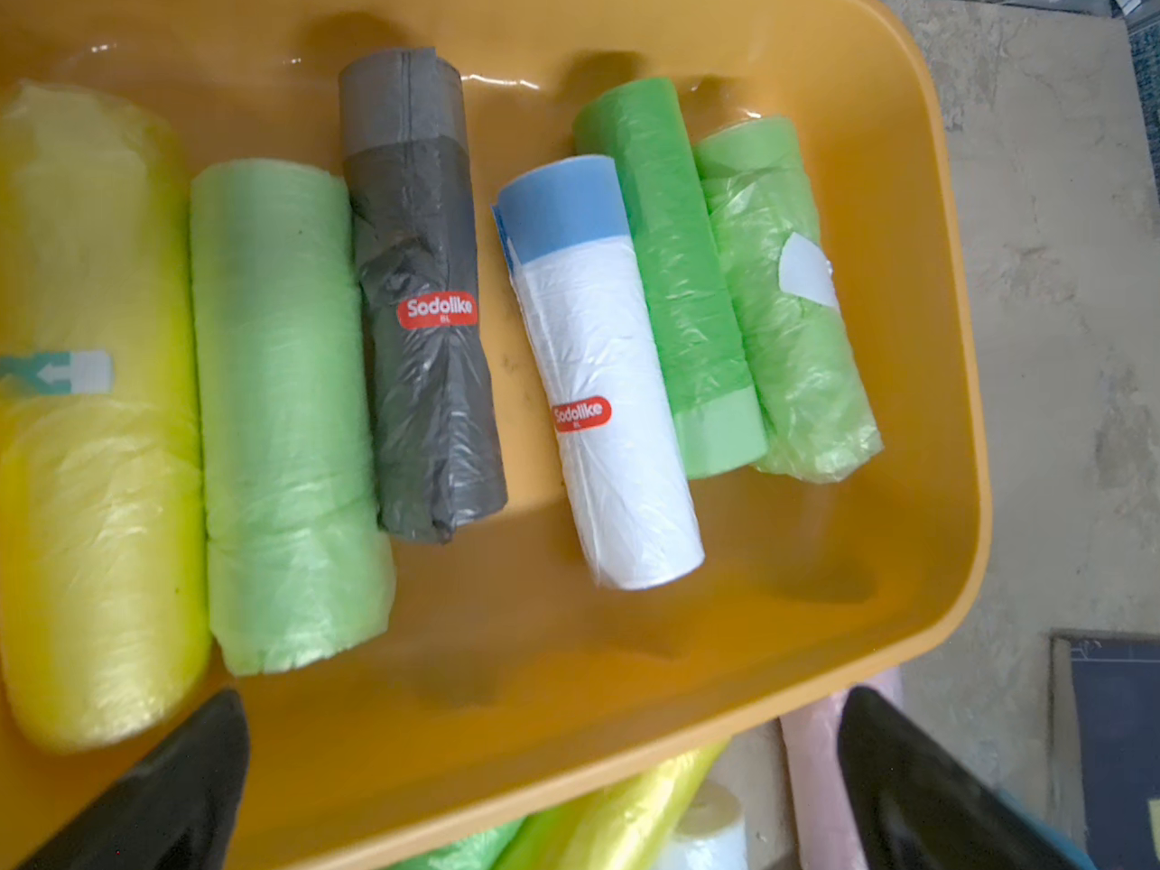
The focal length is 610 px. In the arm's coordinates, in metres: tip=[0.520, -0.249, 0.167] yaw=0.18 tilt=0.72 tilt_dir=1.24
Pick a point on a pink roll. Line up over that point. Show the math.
Pink roll: pixel (830, 849)
Spot straight below the gripper: (398, 572)
Offset right in the picture ~ 0.180 m
Offset up in the picture ~ -0.114 m
Picture right, in the arm's axes = (cos(yaw), sin(yaw)) = (cos(0.18), sin(0.18)) = (0.984, 0.179)
Picture up, in the arm's axes = (-sin(yaw), cos(yaw)) = (-0.179, 0.984)
Move = offset right * picture right + offset up * picture up = 0.180 * (0.984, 0.179) + (-0.114) * (-0.179, 0.984) = (0.198, -0.080) m
Target = tip + move = (0.520, -0.249) + (0.198, -0.080) = (0.718, -0.329) m
Distance to move = sqrt(0.198**2 + (-0.080)**2) = 0.214 m
Already lined up (within 0.02 m)? 0.214 >= 0.02, so no
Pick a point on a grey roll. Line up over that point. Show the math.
Grey roll: pixel (403, 112)
Spot straight below the gripper: (398, 572)
Offset right in the picture ~ -0.010 m
Offset up in the picture ~ 0.138 m
Picture right, in the arm's axes = (cos(yaw), sin(yaw)) = (cos(0.18), sin(0.18)) = (0.984, 0.179)
Picture up, in the arm's axes = (-sin(yaw), cos(yaw)) = (-0.179, 0.984)
Move = offset right * picture right + offset up * picture up = -0.010 * (0.984, 0.179) + 0.138 * (-0.179, 0.984) = (-0.035, 0.134) m
Target = tip + move = (0.520, -0.249) + (-0.035, 0.134) = (0.485, -0.115) m
Distance to move = sqrt((-0.035)**2 + 0.134**2) = 0.138 m
Already lined up (within 0.02 m)? 0.138 >= 0.02, so no
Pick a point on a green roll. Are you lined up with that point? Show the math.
Green roll: pixel (301, 568)
Spot straight below the gripper: (398, 572)
Offset right in the picture ~ -0.034 m
Offset up in the picture ~ 0.010 m
Picture right, in the arm's axes = (cos(yaw), sin(yaw)) = (cos(0.18), sin(0.18)) = (0.984, 0.179)
Picture up, in the arm's axes = (-sin(yaw), cos(yaw)) = (-0.179, 0.984)
Move = offset right * picture right + offset up * picture up = -0.034 * (0.984, 0.179) + 0.010 * (-0.179, 0.984) = (-0.035, 0.004) m
Target = tip + move = (0.520, -0.249) + (-0.035, 0.004) = (0.485, -0.245) m
Distance to move = sqrt((-0.035)**2 + 0.004**2) = 0.035 m
Lined up (within 0.02 m)? 0.035 >= 0.02, so no
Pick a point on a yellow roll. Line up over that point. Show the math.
Yellow roll: pixel (72, 165)
Spot straight below the gripper: (398, 572)
Offset right in the picture ~ -0.092 m
Offset up in the picture ~ 0.106 m
Picture right, in the arm's axes = (cos(yaw), sin(yaw)) = (cos(0.18), sin(0.18)) = (0.984, 0.179)
Picture up, in the arm's axes = (-sin(yaw), cos(yaw)) = (-0.179, 0.984)
Move = offset right * picture right + offset up * picture up = -0.092 * (0.984, 0.179) + 0.106 * (-0.179, 0.984) = (-0.110, 0.088) m
Target = tip + move = (0.520, -0.249) + (-0.110, 0.088) = (0.410, -0.161) m
Distance to move = sqrt((-0.110)**2 + 0.088**2) = 0.141 m
Already lined up (within 0.02 m)? 0.141 >= 0.02, so no
